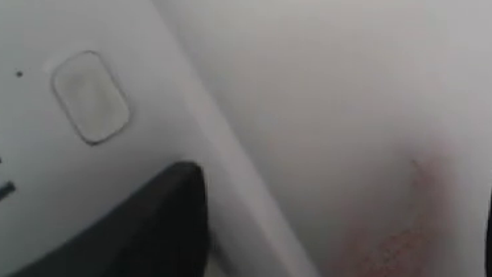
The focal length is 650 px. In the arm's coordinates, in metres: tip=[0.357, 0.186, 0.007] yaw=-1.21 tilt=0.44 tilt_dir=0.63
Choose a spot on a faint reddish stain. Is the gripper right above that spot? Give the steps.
Faint reddish stain: at (388, 267)
Going straight down, the gripper lands at: (356, 227)
Offset right in the picture ≈ 0.007 m
Offset up in the picture ≈ -0.007 m
Picture right, in the arm's axes = (cos(yaw), sin(yaw)) = (cos(-1.21), sin(-1.21)) = (0.353, -0.936)
Picture up, in the arm's axes = (-sin(yaw), cos(yaw)) = (0.936, 0.353)
Move = offset right · picture right + offset up · picture up = 0.007 · (0.353, -0.936) + (-0.007) · (0.936, 0.353) = (-0.004, -0.009) m
Goal = tip + move = (0.357, 0.186) + (-0.004, -0.009) = (0.353, 0.177) m
Length of the move = √((-0.004)² + (-0.009)²) = 0.010 m
Lined up (within 0.02 m)? 0.010 < 0.02, so yes
